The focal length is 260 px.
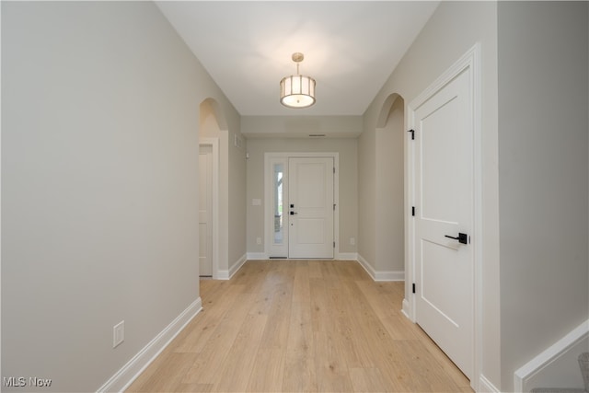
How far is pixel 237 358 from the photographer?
1.83 meters

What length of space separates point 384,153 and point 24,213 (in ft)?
11.6

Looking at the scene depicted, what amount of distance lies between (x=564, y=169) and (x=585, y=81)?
47cm

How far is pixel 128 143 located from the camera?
1584mm

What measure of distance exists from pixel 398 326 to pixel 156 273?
2094mm

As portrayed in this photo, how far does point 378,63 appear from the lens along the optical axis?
8.87 feet

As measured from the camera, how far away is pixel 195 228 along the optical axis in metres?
2.57

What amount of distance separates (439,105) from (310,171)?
316 cm

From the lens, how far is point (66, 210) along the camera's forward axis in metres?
1.17

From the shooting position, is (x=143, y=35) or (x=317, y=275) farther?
(x=317, y=275)

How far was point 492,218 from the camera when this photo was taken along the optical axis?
1355 millimetres

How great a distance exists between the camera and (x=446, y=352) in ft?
6.05

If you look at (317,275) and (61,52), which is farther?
(317,275)

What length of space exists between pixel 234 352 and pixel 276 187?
3353 mm

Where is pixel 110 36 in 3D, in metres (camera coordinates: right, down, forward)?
(-1.03, -0.90, 1.44)

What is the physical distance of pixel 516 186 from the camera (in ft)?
4.28

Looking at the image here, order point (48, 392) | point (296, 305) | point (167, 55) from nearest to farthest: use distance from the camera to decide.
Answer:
point (48, 392) < point (167, 55) < point (296, 305)

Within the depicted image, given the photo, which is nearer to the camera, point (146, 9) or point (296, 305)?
point (146, 9)

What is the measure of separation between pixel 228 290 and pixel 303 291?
0.95 meters

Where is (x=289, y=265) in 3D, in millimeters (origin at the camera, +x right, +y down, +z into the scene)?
(-89, 1212, 4484)

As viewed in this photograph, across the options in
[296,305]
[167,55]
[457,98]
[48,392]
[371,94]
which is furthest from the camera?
[371,94]

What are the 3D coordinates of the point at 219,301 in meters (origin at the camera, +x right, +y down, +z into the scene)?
(-0.85, 1.19, 2.90)

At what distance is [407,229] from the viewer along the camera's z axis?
253 cm
